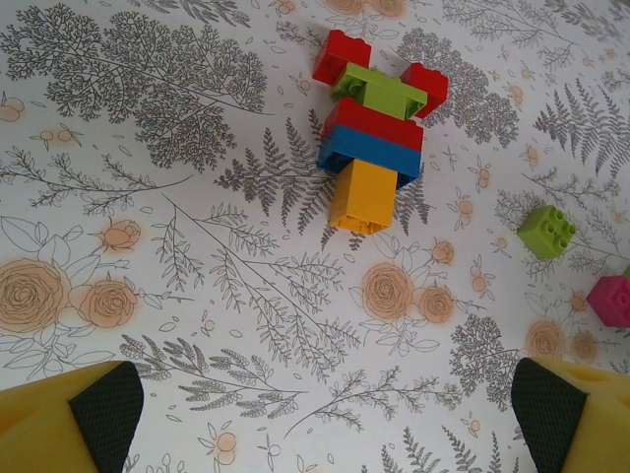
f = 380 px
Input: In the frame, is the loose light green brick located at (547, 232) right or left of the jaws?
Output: right
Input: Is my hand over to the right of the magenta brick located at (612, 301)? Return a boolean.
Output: false
